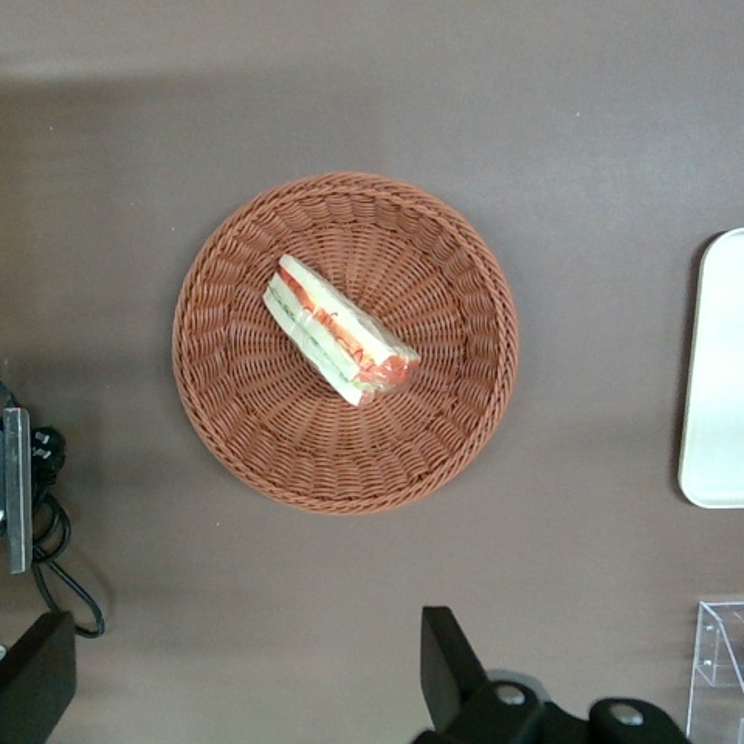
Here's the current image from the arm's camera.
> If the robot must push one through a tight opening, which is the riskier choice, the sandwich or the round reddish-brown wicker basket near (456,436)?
The round reddish-brown wicker basket.
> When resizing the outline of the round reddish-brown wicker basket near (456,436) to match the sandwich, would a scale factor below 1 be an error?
No.
